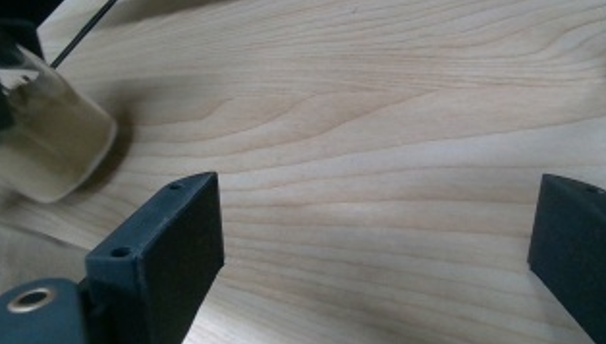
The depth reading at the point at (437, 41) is twenty-three centimetres.
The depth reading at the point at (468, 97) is twenty centimetres.
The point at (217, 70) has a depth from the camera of thirty-three centimetres.
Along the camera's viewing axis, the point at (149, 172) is thirty centimetres out.
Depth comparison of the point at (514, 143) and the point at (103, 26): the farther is the point at (103, 26).
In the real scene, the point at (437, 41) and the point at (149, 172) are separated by twenty-one centimetres, point to point.
